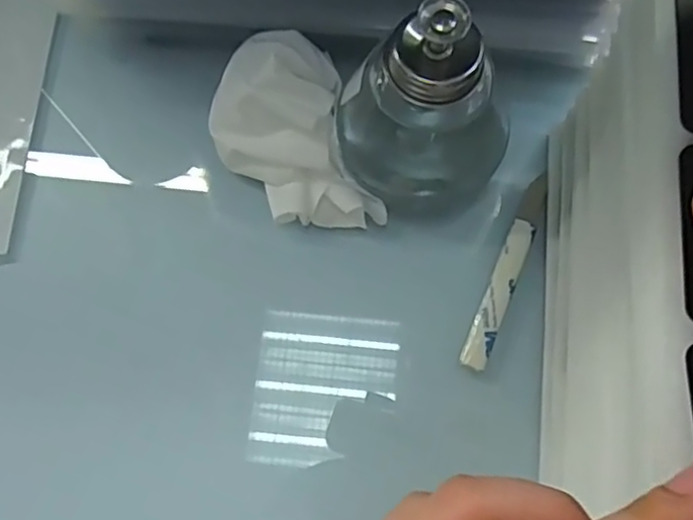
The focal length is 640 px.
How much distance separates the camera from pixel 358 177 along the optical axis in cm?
31.3

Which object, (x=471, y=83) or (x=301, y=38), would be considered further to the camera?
(x=301, y=38)

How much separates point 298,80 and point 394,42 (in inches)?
2.67

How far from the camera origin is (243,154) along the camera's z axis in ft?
1.017

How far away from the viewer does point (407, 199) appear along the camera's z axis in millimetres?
318

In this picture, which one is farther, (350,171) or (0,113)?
(0,113)

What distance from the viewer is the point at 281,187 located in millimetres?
311

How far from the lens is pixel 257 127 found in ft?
1.002

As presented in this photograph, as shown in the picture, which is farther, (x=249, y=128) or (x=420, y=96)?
(x=249, y=128)

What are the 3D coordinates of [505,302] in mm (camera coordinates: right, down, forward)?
(75, 20, 302)

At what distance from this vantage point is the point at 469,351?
301mm

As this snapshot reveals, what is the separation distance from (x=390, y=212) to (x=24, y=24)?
277mm

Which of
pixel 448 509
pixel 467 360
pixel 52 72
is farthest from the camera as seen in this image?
pixel 52 72

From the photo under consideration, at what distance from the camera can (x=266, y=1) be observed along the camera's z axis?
1.021ft

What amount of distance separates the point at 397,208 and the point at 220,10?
0.427ft

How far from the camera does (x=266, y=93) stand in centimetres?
29.9

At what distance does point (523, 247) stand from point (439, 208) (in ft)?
0.147

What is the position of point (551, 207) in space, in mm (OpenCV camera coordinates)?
(100, -25, 313)

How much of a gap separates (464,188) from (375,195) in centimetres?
4.4

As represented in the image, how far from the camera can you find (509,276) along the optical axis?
12.07 inches

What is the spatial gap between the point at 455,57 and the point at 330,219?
0.097m

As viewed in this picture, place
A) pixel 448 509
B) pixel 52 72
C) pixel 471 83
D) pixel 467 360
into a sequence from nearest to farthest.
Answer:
pixel 448 509, pixel 471 83, pixel 467 360, pixel 52 72

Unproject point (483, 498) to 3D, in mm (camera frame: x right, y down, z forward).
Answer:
(36, 63, 169)
